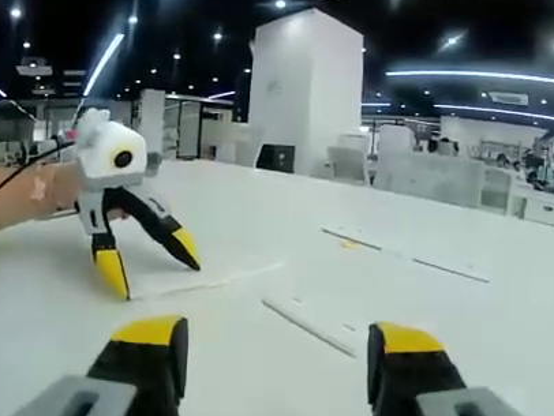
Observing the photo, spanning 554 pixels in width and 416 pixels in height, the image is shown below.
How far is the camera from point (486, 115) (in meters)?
3.986

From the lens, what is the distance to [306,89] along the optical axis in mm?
2891

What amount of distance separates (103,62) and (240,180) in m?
4.580

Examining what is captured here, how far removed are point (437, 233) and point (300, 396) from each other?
0.394m

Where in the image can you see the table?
(536, 332)

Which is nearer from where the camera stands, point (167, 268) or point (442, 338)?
point (442, 338)

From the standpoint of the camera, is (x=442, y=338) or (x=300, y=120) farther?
(x=300, y=120)

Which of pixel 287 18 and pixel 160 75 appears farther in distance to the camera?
pixel 160 75

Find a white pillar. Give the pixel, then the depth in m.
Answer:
[304,100], 2.921 m

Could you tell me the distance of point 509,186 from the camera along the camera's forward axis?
1410 mm

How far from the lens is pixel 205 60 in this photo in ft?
13.831

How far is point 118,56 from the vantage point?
146.28 inches

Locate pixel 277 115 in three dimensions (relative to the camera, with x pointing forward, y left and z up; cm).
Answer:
(322.3, -1.0, 107.8)

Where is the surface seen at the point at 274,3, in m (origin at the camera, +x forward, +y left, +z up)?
(2.759, 0.018, 2.402)

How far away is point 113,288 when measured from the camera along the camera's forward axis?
8.65 inches

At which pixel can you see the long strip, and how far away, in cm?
(202, 280), 26.6 cm

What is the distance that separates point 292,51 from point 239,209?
9.871ft

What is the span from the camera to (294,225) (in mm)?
458

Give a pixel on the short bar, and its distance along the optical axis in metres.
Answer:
(307, 325), 0.207 metres

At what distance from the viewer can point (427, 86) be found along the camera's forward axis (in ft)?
13.724

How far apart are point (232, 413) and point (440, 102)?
214.64 inches
